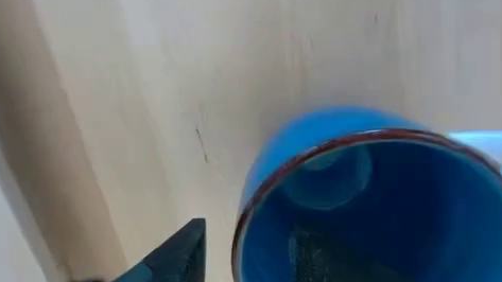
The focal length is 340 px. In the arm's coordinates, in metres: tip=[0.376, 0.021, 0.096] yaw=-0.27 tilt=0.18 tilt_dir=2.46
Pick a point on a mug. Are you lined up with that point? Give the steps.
Mug: at (419, 194)
Going straight down, the gripper lands at: (259, 157)
Offset right in the image: about 0.068 m
Offset up in the image: about 0.000 m
Image right, in the arm's axes = (cos(yaw), sin(yaw)) = (cos(-0.27), sin(-0.27)) = (0.964, -0.267)
Image up, in the arm's axes = (-sin(yaw), cos(yaw)) = (0.267, 0.964)
Move = offset right * image right + offset up * image up = 0.068 * (0.964, -0.267) + 0.000 * (0.267, 0.964) = (0.066, -0.018) m
New position = tip + move = (0.376, 0.021) + (0.066, -0.018) = (0.442, 0.003) m
Distance to move = sqrt(0.066^2 + (-0.018)^2) = 0.068 m
Lined up (within 0.02 m)? 0.068 >= 0.02, so no
